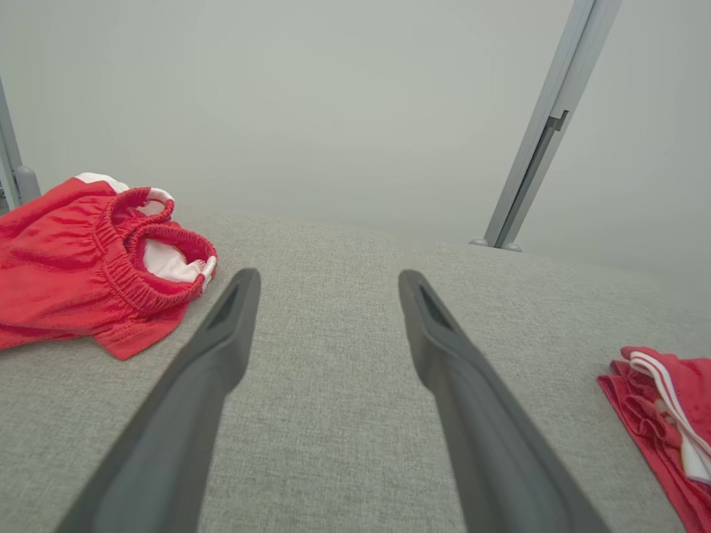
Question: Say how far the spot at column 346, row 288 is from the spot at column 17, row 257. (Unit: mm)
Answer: Just about 238 mm.

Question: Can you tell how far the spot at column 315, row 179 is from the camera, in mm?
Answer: Around 698 mm.

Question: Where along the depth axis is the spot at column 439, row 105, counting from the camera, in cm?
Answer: The camera is 61.7 cm from the spot at column 439, row 105.

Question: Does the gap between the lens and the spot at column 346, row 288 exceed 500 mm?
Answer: no

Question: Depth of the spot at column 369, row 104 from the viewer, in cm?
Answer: Maybe 62.2 cm.

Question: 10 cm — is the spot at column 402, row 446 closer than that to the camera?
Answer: no

